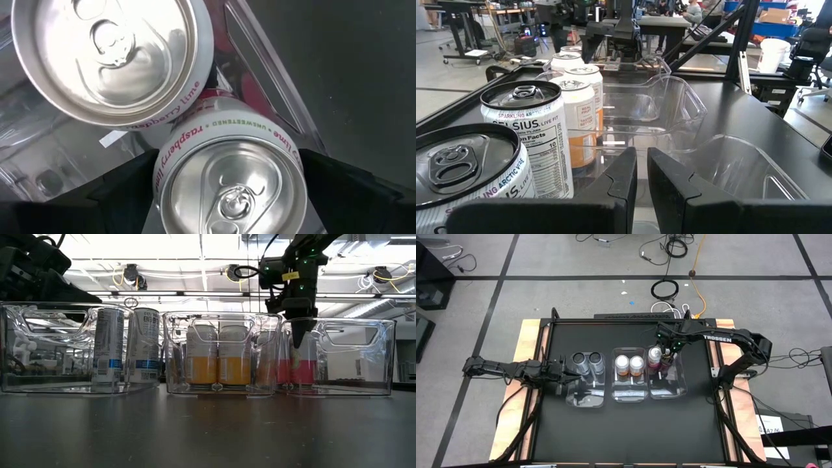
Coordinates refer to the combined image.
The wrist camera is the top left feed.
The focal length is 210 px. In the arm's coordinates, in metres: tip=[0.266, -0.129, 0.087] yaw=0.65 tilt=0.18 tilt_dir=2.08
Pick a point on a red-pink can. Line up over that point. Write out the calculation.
Red-pink can: pixel (231, 188)
Going straight down, the gripper lands at: (228, 154)
Error right in the picture ≈ -0.002 m
Error up in the picture ≈ -0.007 m
Picture right, in the arm's axes = (cos(yaw), sin(yaw)) = (cos(0.65), sin(0.65)) = (0.796, 0.605)
Picture up, in the arm's axes = (-sin(yaw), cos(yaw)) = (-0.605, 0.796)
Move = error right × picture right + error up × picture up = -0.002 × (0.796, 0.605) + (-0.007) × (-0.605, 0.796) = (0.003, -0.007) m
Goal = tip + move = (0.266, -0.129) + (0.003, -0.007) = (0.269, -0.136) m
Distance to move = √(0.003² + (-0.007)²) = 0.008 m
Lined up to begin with (within 0.02 m)? 0.008 < 0.02, so yes
